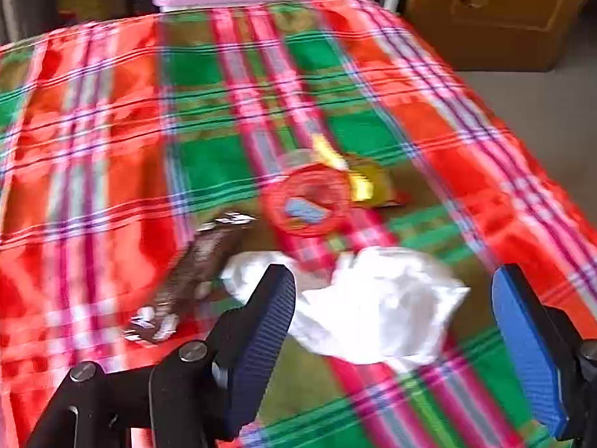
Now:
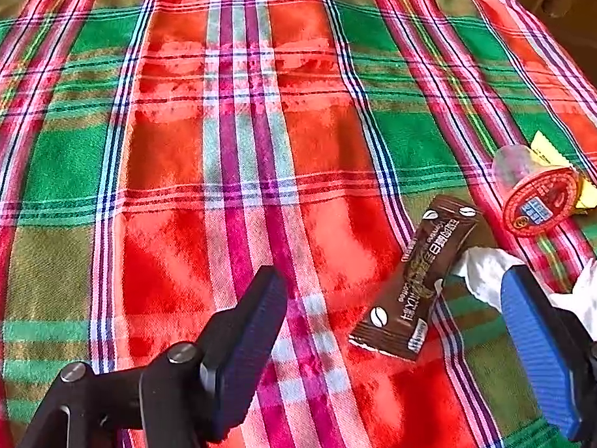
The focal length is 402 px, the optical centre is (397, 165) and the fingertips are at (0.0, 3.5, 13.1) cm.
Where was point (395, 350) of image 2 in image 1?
[146, 338]
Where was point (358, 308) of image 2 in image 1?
[138, 308]
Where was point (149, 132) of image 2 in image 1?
[18, 190]
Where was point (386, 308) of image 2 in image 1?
[153, 307]
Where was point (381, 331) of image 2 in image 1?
[142, 325]
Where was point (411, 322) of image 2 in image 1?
[162, 317]
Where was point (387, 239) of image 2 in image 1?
[171, 250]
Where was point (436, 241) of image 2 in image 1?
[202, 249]
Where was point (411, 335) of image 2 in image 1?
[159, 328]
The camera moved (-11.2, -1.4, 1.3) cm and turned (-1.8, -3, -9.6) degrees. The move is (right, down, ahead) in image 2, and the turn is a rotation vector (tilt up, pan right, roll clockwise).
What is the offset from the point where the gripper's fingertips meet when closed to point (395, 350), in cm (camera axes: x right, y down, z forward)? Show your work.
Match in image 1: (146, 338)
Lens distortion: too large to triangulate
Depth by eye ~ 13.4 cm
Right of the camera ~ -0.1 cm
Down from the camera ~ 6.7 cm
Offset = (right, down, depth) - fingertips = (-0.1, 6.7, 13.4) - (0.0, 3.5, 13.1) = (-0.1, 3.2, 0.3) cm
Would the fingertips close on that exact spot? no
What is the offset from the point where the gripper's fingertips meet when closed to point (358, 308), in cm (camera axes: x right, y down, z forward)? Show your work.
Match in image 1: (138, 308)
Lens distortion: too large to triangulate
Depth by eye ~ 15.4 cm
Right of the camera ~ -1.6 cm
Down from the camera ~ 5.7 cm
Offset = (right, down, depth) - fingertips = (-1.6, 5.7, 15.4) - (0.0, 3.5, 13.1) = (-1.6, 2.2, 2.3) cm
Would the fingertips close on that exact spot? no
